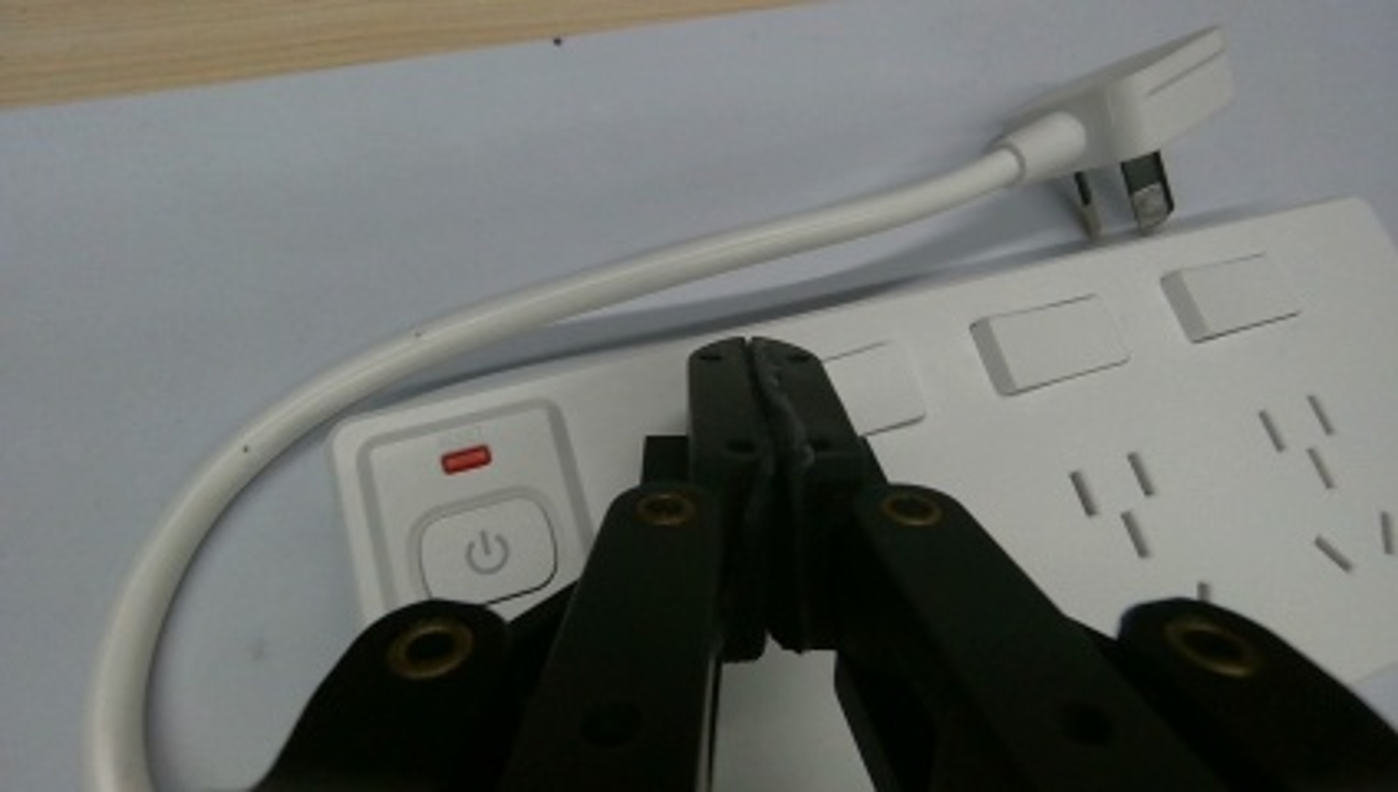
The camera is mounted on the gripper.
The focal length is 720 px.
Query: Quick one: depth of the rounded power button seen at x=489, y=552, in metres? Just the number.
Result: 0.098
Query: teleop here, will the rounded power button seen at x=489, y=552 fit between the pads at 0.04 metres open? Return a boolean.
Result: True
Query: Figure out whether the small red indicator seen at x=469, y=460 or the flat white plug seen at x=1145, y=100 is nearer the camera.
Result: small red indicator
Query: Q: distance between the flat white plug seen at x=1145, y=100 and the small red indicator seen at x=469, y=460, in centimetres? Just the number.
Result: 14.2
